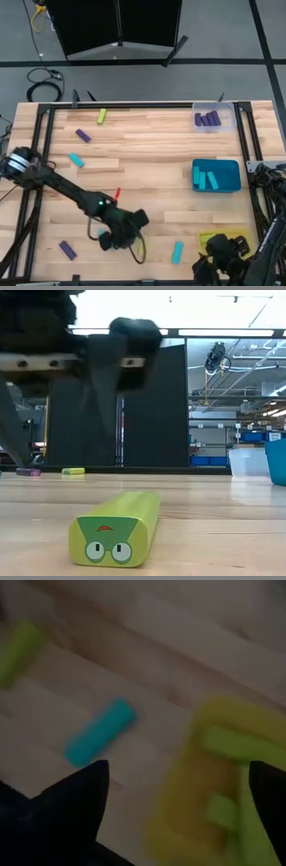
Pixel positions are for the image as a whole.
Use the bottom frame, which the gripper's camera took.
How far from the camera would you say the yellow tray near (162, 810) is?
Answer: around 9.4 in
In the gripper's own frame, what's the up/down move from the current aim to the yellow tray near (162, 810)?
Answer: down by 4.1 in
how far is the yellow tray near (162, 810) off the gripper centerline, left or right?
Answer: left by 0.2 in
